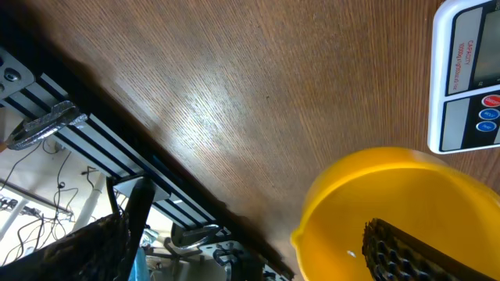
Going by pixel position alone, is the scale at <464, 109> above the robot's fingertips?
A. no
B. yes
B

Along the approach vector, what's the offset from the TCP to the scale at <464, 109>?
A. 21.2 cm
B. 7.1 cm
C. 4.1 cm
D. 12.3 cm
D

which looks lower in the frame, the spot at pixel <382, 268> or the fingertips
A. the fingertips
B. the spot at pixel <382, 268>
B

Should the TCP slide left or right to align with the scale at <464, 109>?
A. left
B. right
B

